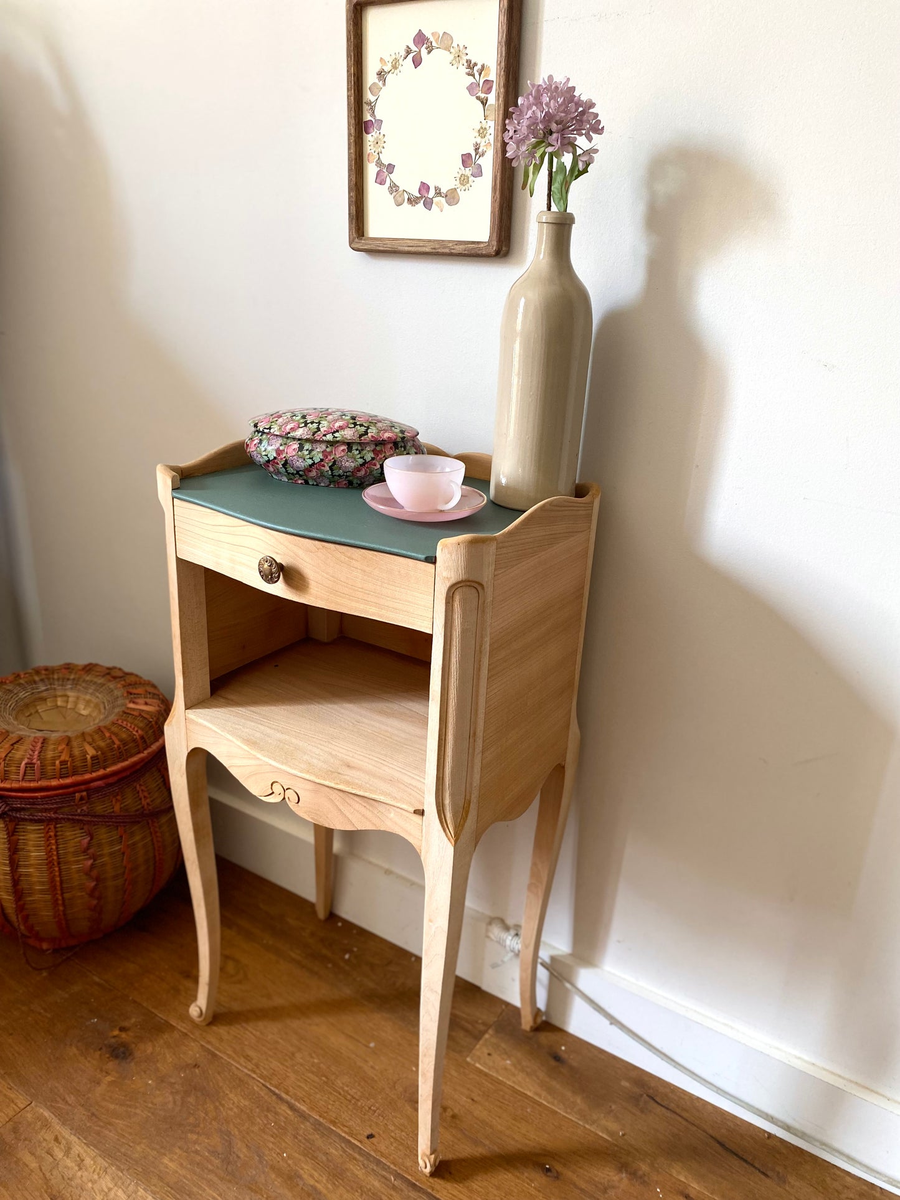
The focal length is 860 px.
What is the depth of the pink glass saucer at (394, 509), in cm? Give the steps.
Edge pixels: (363, 498), (486, 502)
Physical size ≈ 14.0 cm
Size in pixels = √((486 − 363)² + (502 − 498)²) = 123 px
Depth = focal length × physical size / size in pixels = 860 × 14.0 / 123 = 97.9 cm
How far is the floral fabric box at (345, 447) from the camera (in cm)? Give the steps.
Edge pixels: (245, 443), (424, 452)
Physical size ≈ 21.6 cm
Size in pixels = √((424 − 245)² + (452 − 443)²) = 179 px
Depth = focal length × physical size / size in pixels = 860 × 21.6 / 179 = 103.8 cm
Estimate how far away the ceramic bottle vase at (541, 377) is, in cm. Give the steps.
Edge pixels: (552, 210), (533, 506)
Physical size ≈ 33.1 cm
Size in pixels = √((552 − 533)² + (506 − 210)²) = 297 px
Depth = focal length × physical size / size in pixels = 860 × 33.1 / 297 = 95.8 cm
